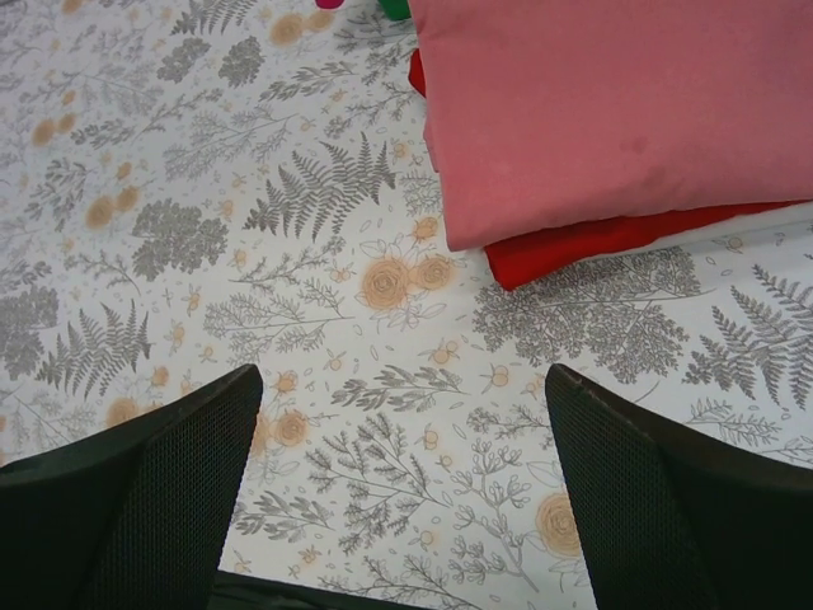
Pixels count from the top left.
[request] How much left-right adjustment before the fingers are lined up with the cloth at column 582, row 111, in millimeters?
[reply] Right 105 mm.
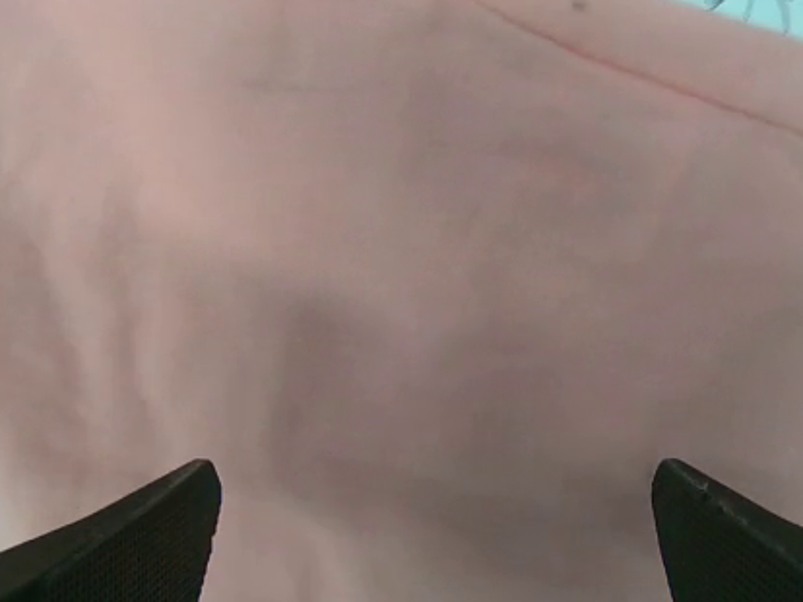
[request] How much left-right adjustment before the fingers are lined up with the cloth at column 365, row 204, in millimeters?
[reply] Left 14 mm.
